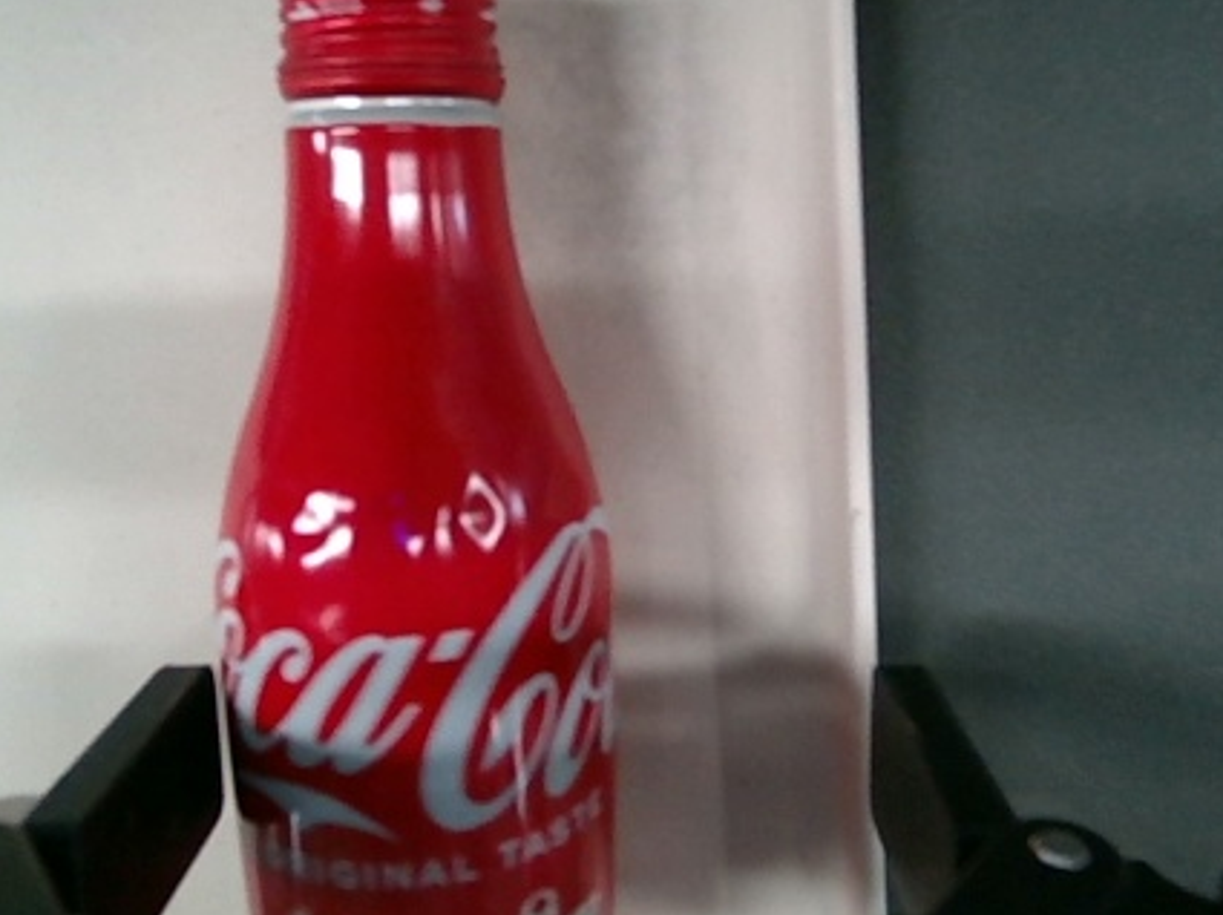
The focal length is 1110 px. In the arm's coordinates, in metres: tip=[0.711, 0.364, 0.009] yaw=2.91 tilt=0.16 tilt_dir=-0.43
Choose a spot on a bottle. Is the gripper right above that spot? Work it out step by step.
Bottle: at (412, 551)
Spot straight below the gripper: (533, 687)
Gap right in the image ≈ -0.007 m
Gap up in the image ≈ 0.028 m
Image right, in the arm's axes = (cos(yaw), sin(yaw)) = (cos(2.91), sin(2.91)) = (-0.973, 0.230)
Image up, in the arm's axes = (-sin(yaw), cos(yaw)) = (-0.230, -0.973)
Move = gap right * image right + gap up * image up = -0.007 * (-0.973, 0.230) + 0.028 * (-0.230, -0.973) = (0.000, -0.029) m
Goal = tip + move = (0.711, 0.364) + (0.000, -0.029) = (0.711, 0.335) m
Distance to move = sqrt(0.000^2 + (-0.029)^2) = 0.029 m
Lined up (within 0.02 m)? 0.029 >= 0.02, so no
